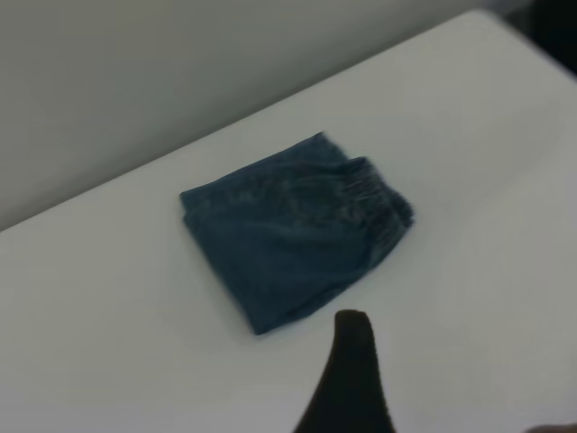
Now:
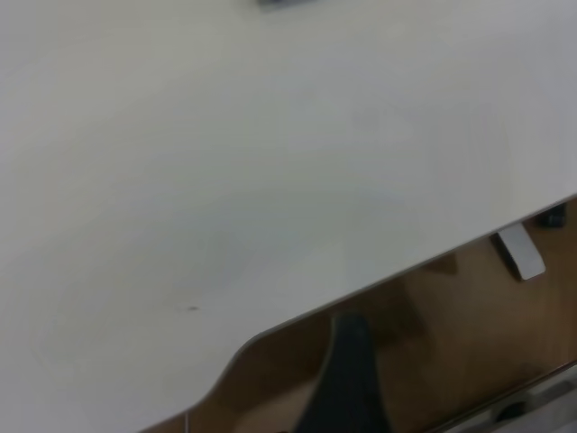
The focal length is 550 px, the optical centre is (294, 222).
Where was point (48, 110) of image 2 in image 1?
out of view
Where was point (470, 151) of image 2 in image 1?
out of view
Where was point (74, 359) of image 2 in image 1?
out of view
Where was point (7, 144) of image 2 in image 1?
out of view
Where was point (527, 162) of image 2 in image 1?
out of view
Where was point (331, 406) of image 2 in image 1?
on the gripper
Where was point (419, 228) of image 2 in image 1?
out of view
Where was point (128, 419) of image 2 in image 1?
out of view
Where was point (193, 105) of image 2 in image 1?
out of view
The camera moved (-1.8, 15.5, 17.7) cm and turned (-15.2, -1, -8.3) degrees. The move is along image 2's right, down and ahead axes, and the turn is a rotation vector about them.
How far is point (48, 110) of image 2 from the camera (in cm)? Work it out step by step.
Same point in image 1: out of view, so can't triangulate
Estimated depth ≈ 43.6 cm
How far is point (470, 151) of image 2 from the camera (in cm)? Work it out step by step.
Same point in image 1: out of view, so can't triangulate
Estimated depth ≈ 44.7 cm
